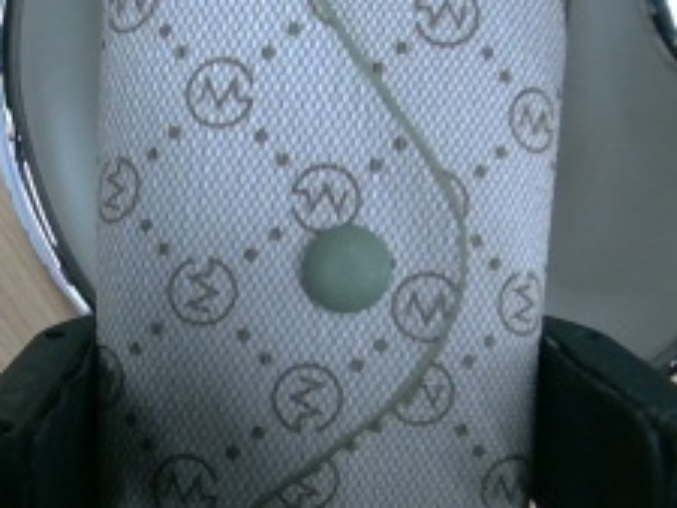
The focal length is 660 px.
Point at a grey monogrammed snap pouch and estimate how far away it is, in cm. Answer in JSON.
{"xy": [332, 106], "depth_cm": 7.7}
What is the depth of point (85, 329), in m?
0.09
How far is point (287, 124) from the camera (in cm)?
7.7
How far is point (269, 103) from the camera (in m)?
0.08
